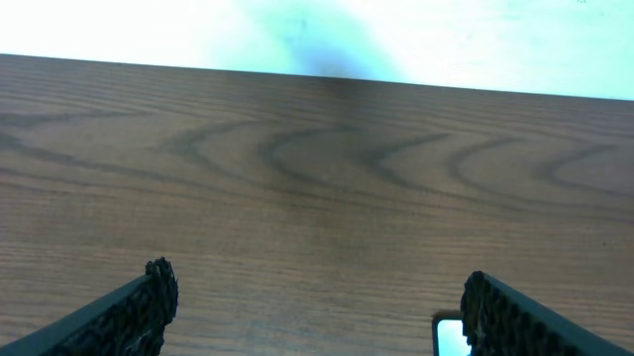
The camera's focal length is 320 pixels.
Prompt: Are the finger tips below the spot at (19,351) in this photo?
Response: No.

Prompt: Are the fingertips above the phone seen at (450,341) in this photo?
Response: Yes.

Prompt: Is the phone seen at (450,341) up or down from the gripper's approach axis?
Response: You'd move down.

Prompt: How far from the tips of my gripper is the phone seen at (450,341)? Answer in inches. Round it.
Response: It measures 10 inches.

